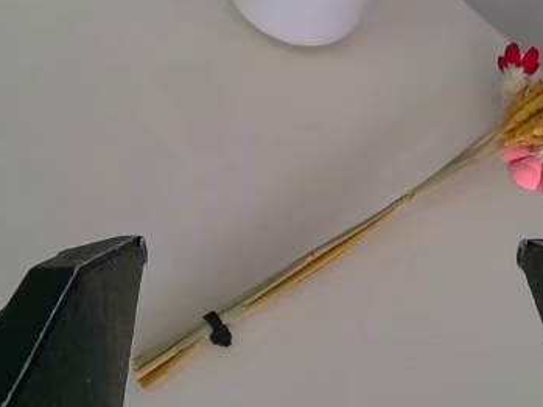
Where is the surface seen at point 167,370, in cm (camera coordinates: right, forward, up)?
(-4.2, 25.2, -6.8)

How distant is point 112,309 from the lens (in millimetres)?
89

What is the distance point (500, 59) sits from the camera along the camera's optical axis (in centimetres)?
37.4

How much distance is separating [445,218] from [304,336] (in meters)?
0.107

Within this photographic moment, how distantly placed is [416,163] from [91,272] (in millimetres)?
281

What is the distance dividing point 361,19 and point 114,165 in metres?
0.185

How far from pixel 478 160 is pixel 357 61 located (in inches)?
3.60

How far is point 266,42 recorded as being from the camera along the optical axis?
34.8 cm

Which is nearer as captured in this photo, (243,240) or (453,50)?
(243,240)

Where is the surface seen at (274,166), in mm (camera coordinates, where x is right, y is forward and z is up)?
(2, 313, 19)

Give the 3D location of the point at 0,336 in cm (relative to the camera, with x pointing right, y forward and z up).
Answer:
(-2.9, 6.7, -1.4)

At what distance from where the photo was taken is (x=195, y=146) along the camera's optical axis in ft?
1.000

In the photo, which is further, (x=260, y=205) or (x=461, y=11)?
(x=461, y=11)

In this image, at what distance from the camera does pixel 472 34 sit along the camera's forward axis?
400mm

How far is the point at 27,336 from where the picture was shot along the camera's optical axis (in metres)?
0.066

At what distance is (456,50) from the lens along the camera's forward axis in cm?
38.9

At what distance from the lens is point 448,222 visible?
1.071 ft

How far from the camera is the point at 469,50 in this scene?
0.392 meters

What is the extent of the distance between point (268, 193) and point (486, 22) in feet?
0.706

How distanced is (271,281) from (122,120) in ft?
0.350
